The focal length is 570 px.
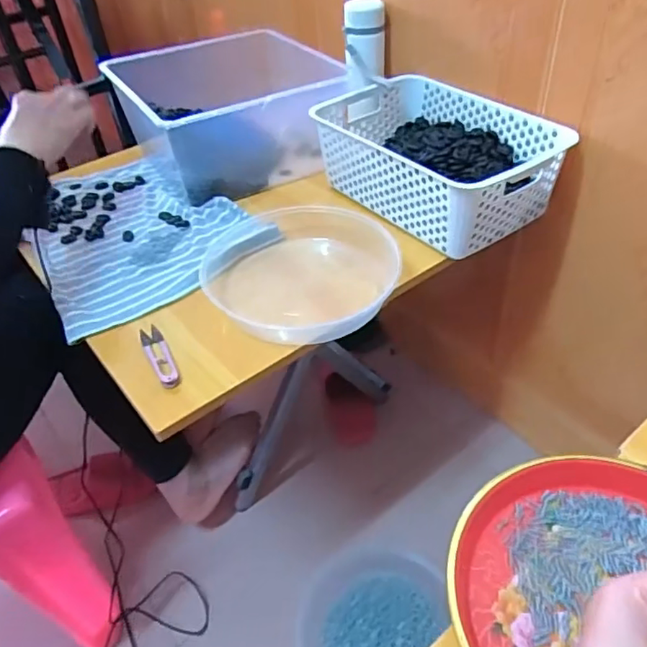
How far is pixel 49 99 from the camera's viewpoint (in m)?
0.800

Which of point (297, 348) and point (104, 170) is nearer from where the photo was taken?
point (297, 348)

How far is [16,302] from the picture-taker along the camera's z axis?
0.823 metres

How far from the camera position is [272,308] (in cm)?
72.1

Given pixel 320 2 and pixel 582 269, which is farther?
pixel 320 2

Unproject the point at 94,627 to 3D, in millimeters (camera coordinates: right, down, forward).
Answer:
(-318, 421, 797)

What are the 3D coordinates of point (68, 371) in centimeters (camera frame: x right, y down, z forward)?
(-39.2, 7.4, 88.3)

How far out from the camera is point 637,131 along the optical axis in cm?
70.4

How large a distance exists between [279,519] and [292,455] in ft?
0.437

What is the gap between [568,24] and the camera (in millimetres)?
729

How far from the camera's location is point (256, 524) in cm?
101.9

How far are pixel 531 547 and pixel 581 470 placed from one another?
0.270ft

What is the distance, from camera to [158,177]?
100.1 centimetres

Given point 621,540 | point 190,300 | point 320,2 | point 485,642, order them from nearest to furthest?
point 485,642
point 621,540
point 190,300
point 320,2

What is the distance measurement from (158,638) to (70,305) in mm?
526

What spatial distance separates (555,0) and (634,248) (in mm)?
336

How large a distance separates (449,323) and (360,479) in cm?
35.1

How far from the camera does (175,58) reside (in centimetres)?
108.5

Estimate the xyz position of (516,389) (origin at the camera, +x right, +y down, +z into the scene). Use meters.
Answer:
(0.357, 0.122, 1.064)

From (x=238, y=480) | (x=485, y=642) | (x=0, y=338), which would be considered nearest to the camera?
(x=485, y=642)

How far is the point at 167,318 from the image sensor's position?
68.4 centimetres

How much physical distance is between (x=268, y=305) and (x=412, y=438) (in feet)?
1.833

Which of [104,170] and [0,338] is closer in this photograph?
[0,338]
